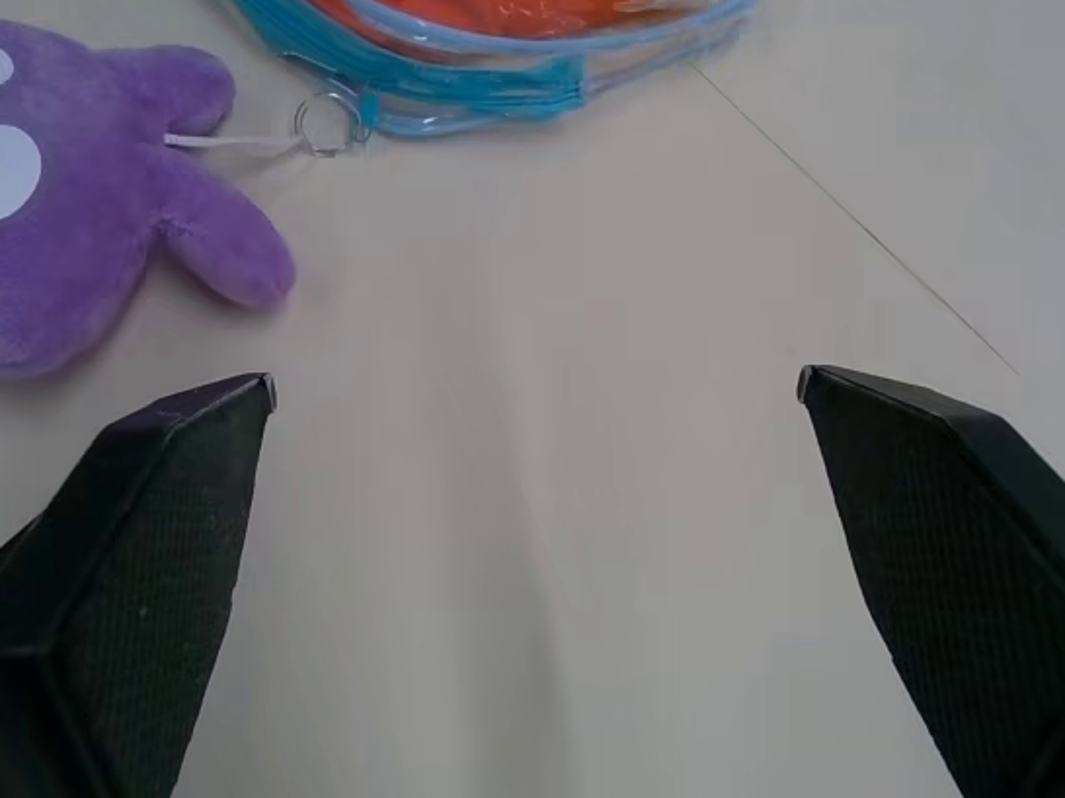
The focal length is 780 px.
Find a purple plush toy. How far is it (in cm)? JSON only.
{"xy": [41, 182], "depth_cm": 16.7}
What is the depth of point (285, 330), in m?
0.224
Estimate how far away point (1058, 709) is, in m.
0.059
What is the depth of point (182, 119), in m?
0.206
